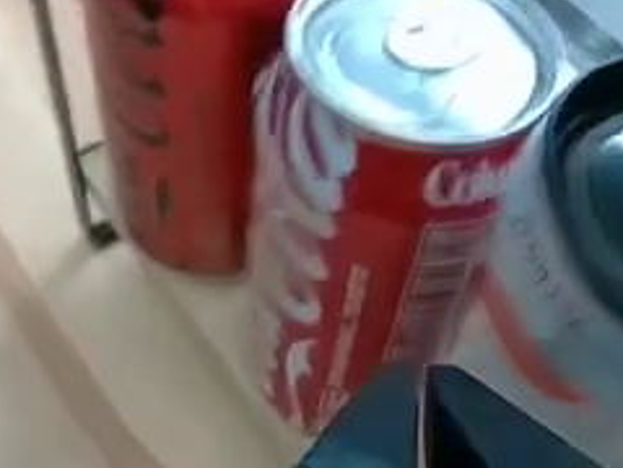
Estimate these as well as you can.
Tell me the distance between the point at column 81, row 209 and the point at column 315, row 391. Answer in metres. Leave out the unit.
0.143
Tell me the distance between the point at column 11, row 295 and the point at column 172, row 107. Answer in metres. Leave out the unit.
0.144
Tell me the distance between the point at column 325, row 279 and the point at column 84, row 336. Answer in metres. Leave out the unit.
0.160
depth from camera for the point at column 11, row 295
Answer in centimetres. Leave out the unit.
31.9
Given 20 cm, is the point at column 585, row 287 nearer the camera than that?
Yes.
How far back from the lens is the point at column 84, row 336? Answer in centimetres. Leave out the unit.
31.0
